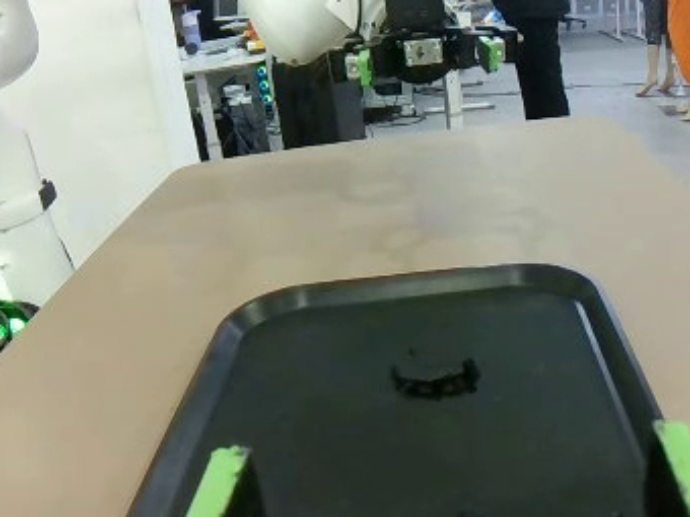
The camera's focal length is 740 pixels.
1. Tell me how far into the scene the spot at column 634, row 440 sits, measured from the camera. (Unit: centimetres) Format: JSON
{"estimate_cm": 33.1}
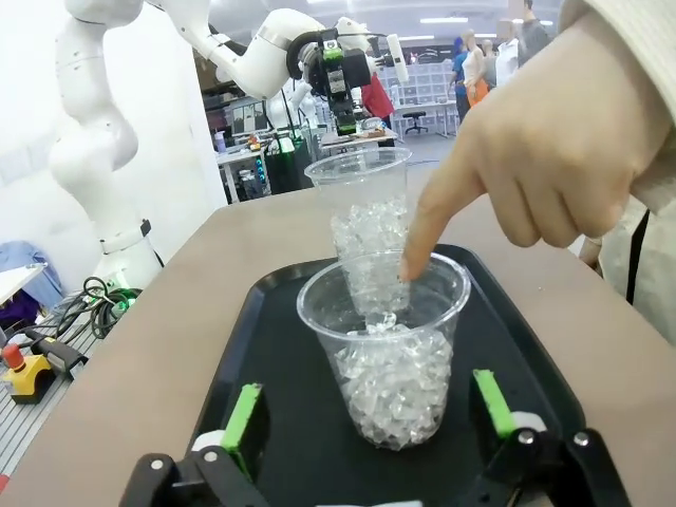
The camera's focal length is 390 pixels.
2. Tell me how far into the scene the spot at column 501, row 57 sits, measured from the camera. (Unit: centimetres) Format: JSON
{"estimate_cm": 285.2}
